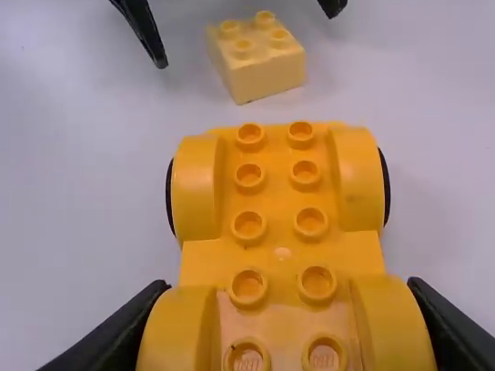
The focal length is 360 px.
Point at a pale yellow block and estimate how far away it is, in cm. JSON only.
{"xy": [258, 66], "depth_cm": 14.4}
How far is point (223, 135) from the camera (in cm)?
11.3
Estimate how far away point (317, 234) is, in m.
0.092
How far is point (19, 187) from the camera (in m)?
0.130
